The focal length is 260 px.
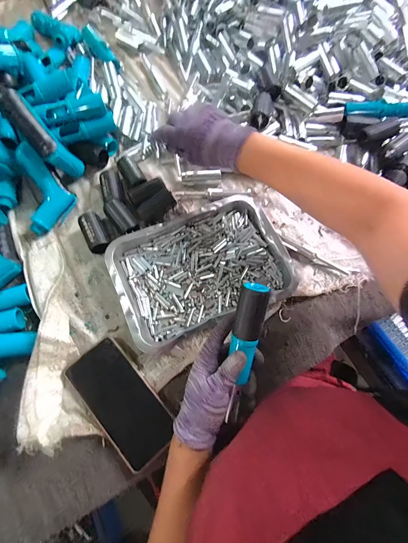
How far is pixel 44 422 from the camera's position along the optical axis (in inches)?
12.40

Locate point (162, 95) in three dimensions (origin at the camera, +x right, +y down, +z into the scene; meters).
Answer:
(-0.087, -0.365, 0.547)

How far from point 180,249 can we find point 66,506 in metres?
0.354

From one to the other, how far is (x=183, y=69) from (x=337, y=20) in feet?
1.027

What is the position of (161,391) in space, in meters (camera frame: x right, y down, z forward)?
(-0.057, 0.161, 0.354)

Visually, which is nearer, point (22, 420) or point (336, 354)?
point (22, 420)

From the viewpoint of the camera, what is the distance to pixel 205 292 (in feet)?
1.335

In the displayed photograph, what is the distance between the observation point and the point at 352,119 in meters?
0.498

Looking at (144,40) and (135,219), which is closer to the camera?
(135,219)

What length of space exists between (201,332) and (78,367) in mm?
172

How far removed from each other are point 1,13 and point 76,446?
3.126 feet

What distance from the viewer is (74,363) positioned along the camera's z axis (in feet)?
1.174

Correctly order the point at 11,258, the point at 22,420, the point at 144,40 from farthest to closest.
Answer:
the point at 144,40, the point at 11,258, the point at 22,420

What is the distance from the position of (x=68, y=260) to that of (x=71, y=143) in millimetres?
203

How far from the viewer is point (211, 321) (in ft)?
1.209

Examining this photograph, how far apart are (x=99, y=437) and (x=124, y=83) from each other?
62.7 centimetres

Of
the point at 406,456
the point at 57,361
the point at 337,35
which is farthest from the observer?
the point at 337,35

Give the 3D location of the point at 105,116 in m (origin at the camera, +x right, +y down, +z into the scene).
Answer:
(-0.171, -0.269, 0.458)

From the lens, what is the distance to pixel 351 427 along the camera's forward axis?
212 millimetres

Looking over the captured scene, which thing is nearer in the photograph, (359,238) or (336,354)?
(359,238)

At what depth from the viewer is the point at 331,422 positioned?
22.5 cm

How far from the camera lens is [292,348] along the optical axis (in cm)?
38.5

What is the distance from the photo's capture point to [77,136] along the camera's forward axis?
0.446 metres
